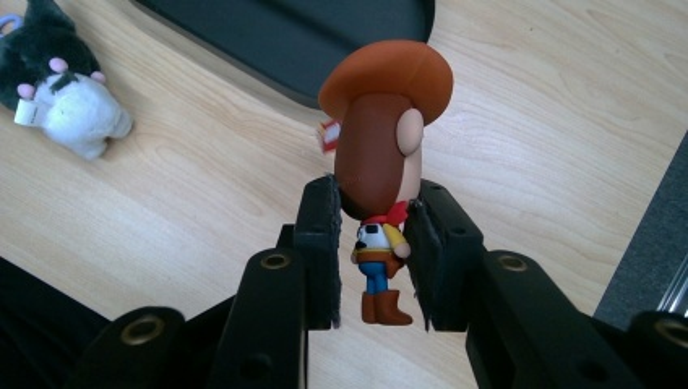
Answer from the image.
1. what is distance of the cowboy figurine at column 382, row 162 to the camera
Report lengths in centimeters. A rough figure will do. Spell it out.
Ten centimetres
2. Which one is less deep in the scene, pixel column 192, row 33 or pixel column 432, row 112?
Pixel column 432, row 112
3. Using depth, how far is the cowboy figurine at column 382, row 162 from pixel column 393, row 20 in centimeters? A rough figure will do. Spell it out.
Twenty-four centimetres
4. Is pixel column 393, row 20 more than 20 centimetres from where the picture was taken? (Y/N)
Y
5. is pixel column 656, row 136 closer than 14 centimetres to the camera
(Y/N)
N
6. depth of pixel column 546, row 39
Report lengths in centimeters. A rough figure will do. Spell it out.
Thirty centimetres
